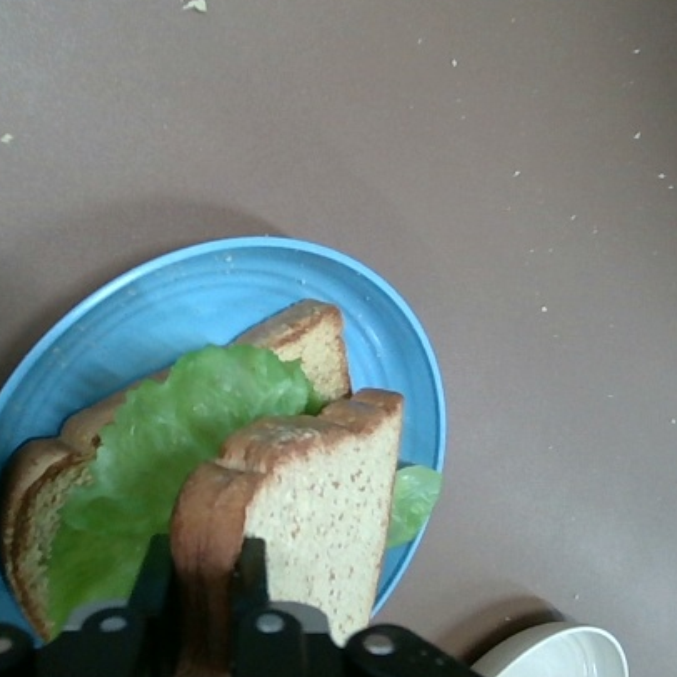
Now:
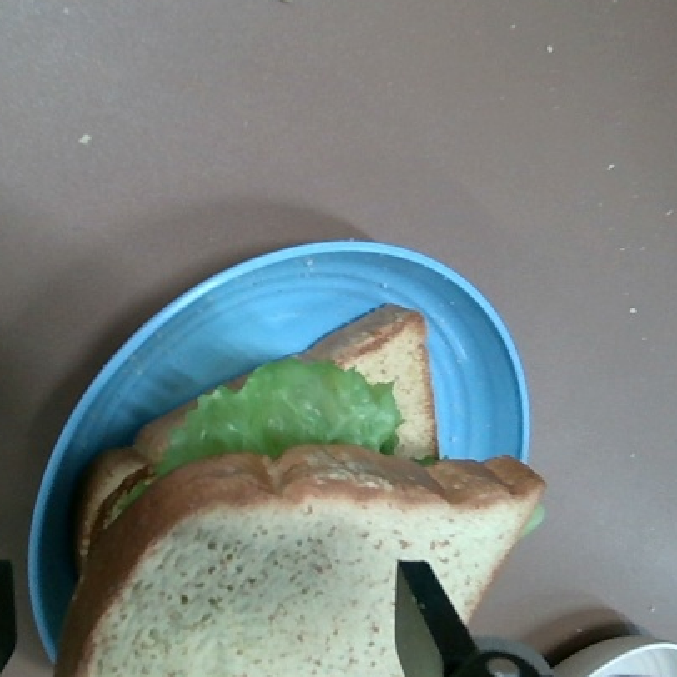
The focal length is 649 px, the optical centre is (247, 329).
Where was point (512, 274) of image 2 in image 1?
[428, 273]
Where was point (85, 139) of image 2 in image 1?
[7, 138]
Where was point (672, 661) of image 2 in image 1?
[595, 644]
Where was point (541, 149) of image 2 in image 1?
[450, 155]
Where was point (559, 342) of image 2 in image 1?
[475, 339]
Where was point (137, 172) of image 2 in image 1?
[59, 171]
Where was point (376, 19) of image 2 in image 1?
[288, 30]
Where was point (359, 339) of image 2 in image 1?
[279, 331]
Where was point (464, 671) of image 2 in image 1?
on the gripper
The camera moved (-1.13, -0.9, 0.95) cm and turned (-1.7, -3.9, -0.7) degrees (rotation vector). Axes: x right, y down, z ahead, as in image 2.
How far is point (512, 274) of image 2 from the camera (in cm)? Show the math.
Same point in image 1: (428, 273)
Lens distortion: small
With the camera's turn undone = (428, 273) rotated by (1.7, 3.9, 0.7) degrees = (478, 255)
Parallax in x = 478 - 512 = -34 px
Pixels from centre = 478 - 247 = 231 px
Depth = (focal length * move right - pixels from centre * move ahead) / parallax = (649 * (-1.13) - 231 * 0.95) / (-34) = (-733.37 - 219.45) / (-34) = -952.82 / (-34) = 28.0 cm
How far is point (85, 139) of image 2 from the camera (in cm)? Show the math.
Same point in image 1: (7, 138)
Lens distortion: small
With the camera's turn undone = (7, 138) rotated by (1.7, 3.9, 0.7) degrees = (57, 119)
Parallax in x = 57 - 85 = -28 px
Pixels from centre = 57 - 247 = -190 px
Depth = (focal length * move right - pixels from centre * move ahead) / parallax = (649 * (-1.13) - (-190) * 0.95) / (-28) = (-733.37 - (-180.5)) / (-28) = -552.87 / (-28) = 19.7 cm
